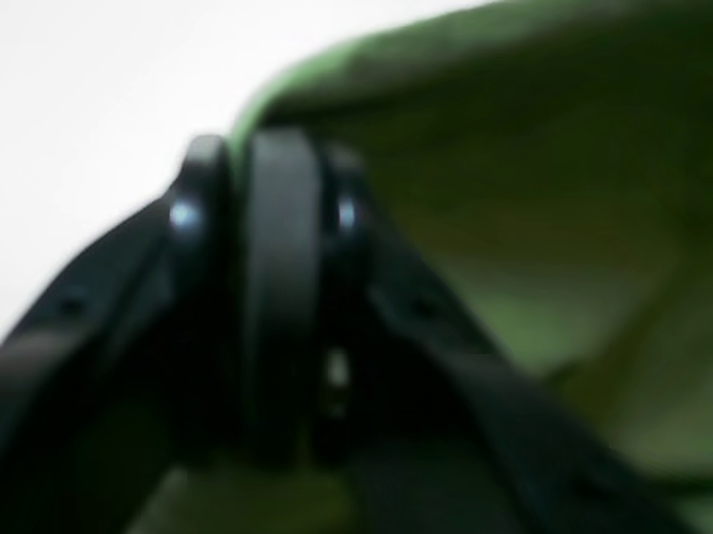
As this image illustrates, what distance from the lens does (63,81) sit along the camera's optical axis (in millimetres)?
289

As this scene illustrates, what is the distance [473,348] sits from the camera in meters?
0.084

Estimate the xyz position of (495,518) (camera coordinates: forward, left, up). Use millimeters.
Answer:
(69, -11, -21)

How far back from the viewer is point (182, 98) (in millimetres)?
278

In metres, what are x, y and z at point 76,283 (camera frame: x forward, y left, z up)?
(0.087, 0.032, -0.002)

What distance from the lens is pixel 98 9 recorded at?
301 mm

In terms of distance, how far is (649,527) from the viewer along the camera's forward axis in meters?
0.063

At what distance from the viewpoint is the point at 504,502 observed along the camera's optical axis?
6.8 cm

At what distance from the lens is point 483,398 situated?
0.076m

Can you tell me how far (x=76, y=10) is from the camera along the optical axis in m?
0.302

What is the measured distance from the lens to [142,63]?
0.288m
